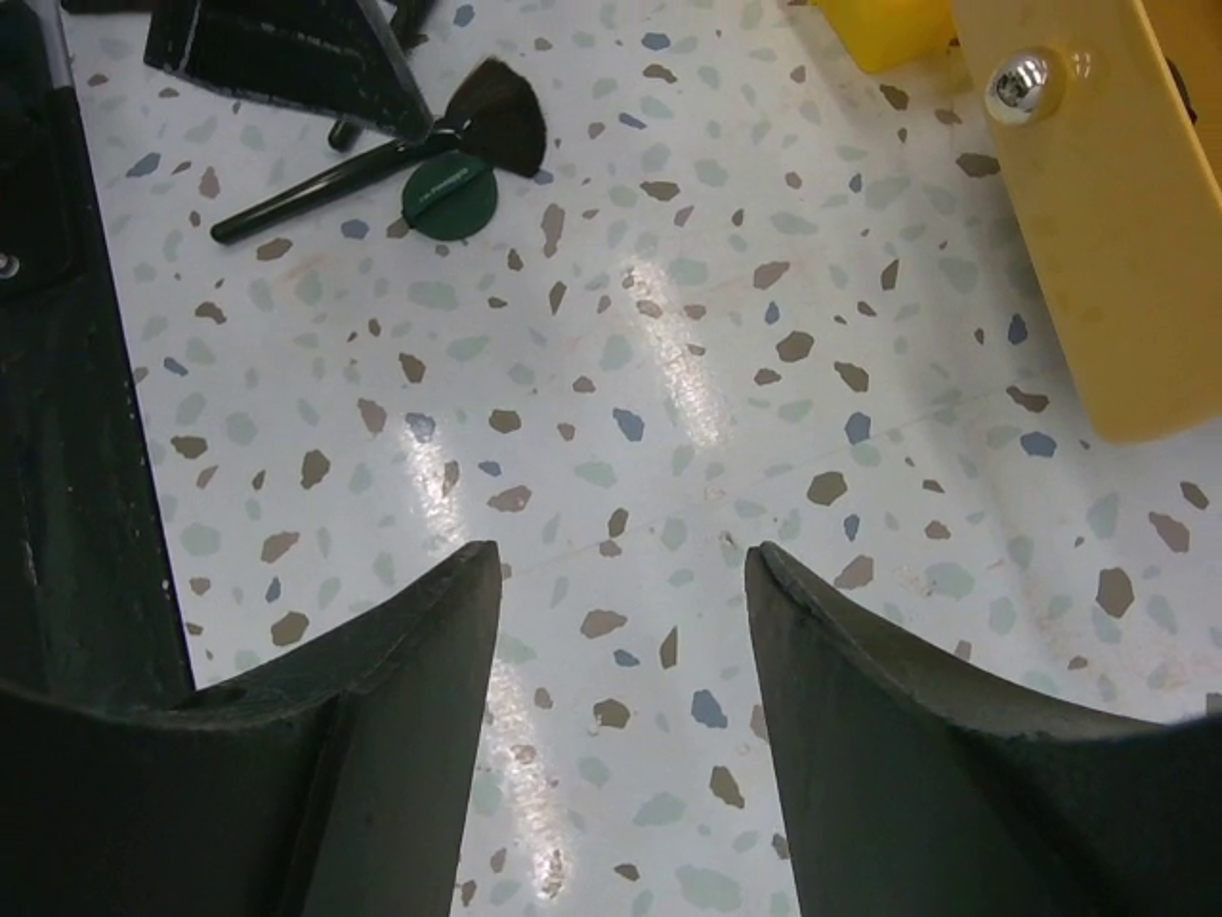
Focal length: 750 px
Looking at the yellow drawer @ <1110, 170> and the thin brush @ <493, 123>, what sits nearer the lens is the yellow drawer.
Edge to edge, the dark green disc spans 1.9 inches.
